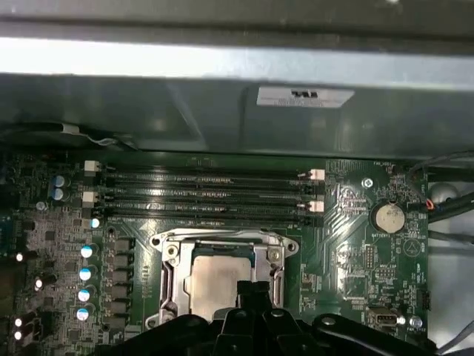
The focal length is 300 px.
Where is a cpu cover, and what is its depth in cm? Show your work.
Location: (223, 243)
Opposite edges: (161, 278), (284, 278)
Apparent size = 284 - 161 = 123 px
True size ≈ 8.2 cm
Distance = focal length × true size / apparent size = 300 × 8.2 / 123 = 20.0 cm
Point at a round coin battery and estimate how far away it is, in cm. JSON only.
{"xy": [386, 216], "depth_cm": 19.9}
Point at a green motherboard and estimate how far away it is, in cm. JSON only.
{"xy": [348, 245], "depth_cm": 20.3}
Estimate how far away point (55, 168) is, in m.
0.206
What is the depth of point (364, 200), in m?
0.205
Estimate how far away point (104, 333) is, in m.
0.199
